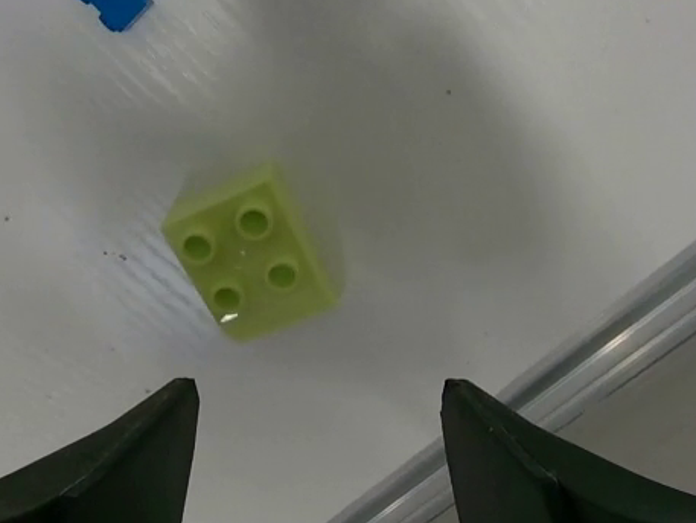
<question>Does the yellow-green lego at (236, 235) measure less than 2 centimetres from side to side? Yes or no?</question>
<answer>No</answer>
